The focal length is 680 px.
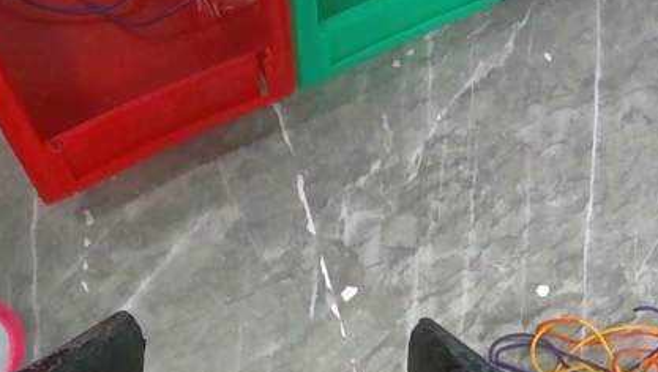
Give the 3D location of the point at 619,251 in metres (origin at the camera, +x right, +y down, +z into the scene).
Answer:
(0.165, 0.038, 0.392)

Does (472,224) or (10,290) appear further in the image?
(472,224)

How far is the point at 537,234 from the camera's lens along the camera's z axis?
377mm

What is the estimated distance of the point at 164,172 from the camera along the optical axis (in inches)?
12.49

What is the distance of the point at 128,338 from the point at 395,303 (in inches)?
8.91

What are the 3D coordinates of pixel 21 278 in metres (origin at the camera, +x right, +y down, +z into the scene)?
(-0.135, 0.040, 0.290)

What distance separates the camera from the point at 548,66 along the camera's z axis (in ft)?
1.29

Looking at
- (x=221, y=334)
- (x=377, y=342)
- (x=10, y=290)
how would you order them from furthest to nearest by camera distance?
1. (x=377, y=342)
2. (x=221, y=334)
3. (x=10, y=290)

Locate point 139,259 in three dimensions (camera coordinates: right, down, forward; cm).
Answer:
(-8.7, 3.4, 30.8)

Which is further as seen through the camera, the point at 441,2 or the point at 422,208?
the point at 422,208

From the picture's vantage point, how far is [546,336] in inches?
14.52

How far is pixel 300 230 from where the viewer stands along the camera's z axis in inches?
13.15

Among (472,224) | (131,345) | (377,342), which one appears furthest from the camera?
(472,224)

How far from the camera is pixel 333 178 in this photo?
0.34 m

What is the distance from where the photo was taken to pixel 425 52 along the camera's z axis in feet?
1.22

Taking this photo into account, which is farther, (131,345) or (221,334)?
(221,334)

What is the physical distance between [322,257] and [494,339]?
0.344ft

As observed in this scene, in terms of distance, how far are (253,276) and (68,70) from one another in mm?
126

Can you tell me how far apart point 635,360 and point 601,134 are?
0.13 m

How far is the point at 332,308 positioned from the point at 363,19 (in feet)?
0.45

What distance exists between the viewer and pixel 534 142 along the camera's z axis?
0.38m

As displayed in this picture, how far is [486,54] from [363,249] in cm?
13.0

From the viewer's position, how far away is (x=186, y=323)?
1.016ft
